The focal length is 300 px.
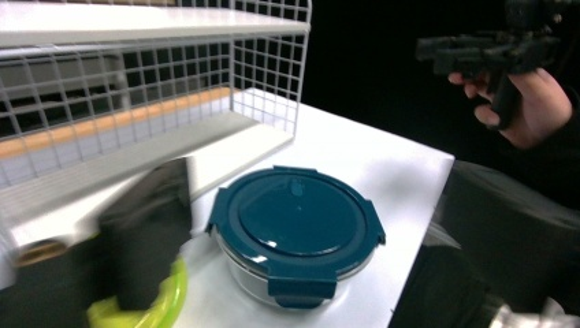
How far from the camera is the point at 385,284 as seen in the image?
0.966 feet

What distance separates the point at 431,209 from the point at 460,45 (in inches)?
8.47

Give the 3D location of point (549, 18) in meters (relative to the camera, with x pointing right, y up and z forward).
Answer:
(0.271, 0.153, 0.309)

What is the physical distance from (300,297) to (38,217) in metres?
0.276

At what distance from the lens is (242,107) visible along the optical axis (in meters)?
0.653

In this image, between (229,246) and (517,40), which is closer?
(229,246)

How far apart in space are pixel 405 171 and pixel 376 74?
86.4 centimetres

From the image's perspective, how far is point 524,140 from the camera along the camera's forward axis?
1.249ft

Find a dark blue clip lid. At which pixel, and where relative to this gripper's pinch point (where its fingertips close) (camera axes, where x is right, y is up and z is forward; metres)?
(294, 222), offset (-0.006, -0.042, 0.143)

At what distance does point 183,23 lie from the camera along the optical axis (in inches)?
11.32

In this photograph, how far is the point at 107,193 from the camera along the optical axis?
0.340 m

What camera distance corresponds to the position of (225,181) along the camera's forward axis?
0.409 metres

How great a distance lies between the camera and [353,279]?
0.970 ft

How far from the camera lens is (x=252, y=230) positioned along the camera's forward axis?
0.242 m

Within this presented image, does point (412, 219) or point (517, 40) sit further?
point (412, 219)

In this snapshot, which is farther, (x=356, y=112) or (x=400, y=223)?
(x=356, y=112)

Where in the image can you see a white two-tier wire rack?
(137, 75)

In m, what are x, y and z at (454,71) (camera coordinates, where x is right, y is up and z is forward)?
(0.176, 0.099, 0.315)

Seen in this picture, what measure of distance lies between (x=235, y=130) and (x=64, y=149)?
251 mm
